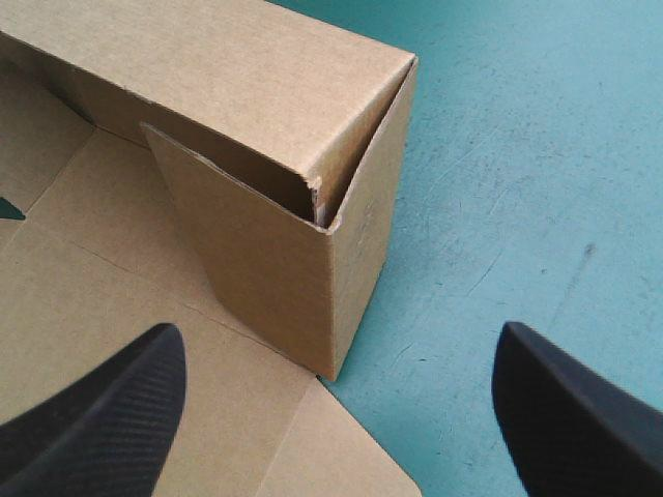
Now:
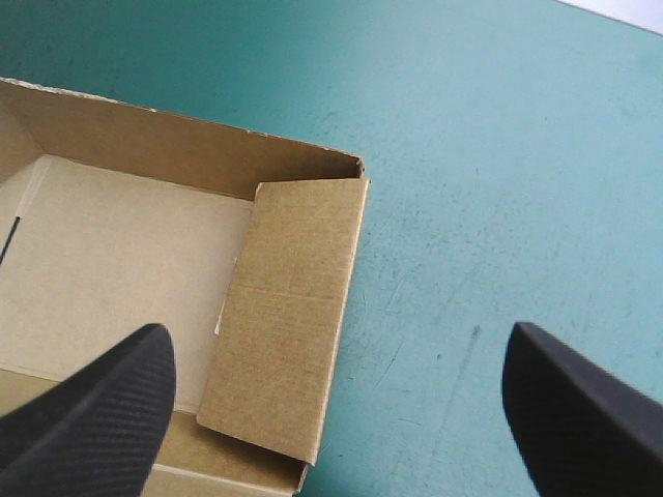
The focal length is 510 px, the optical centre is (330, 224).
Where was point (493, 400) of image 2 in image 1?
[606, 323]
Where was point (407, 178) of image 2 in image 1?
[519, 89]
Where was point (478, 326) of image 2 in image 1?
[592, 244]
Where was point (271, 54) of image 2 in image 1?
out of view
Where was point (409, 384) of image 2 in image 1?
[506, 297]
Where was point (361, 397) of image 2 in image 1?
[450, 303]
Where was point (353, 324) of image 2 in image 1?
[447, 230]
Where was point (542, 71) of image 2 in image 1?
out of view
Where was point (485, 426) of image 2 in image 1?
[594, 350]
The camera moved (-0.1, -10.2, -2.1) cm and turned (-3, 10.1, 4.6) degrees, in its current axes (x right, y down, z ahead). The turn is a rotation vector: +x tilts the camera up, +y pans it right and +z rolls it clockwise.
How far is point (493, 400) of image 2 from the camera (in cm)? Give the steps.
Match in image 1: (606, 323)
Lens distortion: small
With the camera's turn undone = (606, 323) rotated by (3, -10.1, -4.6) degrees = (503, 272)
Shift in y = 272 - 400 = -128 px
Pixels from centre = 272 - 224 = 48 px
Depth = (focal length * move down - pixels from centre * move ahead) / shift = (510 * (-10.2) - 48 * (-2.1)) / (-128) = (-5202 - (-100.8)) / (-128) = -5101.2 / (-128) = 39.9 cm
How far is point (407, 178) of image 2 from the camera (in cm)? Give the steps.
Match in image 1: (519, 89)
Lens distortion: small
With the camera's turn undone = (519, 89) rotated by (3, -10.1, -4.6) degrees = (412, 56)
Shift in y = 56 - 178 = -122 px
Pixels from centre = 56 - 224 = -168 px
Depth = (focal length * move down - pixels from centre * move ahead) / shift = (510 * (-10.2) - (-168) * (-2.1)) / (-122) = (-5202 - 352.8) / (-122) = -5554.8 / (-122) = 45.5 cm
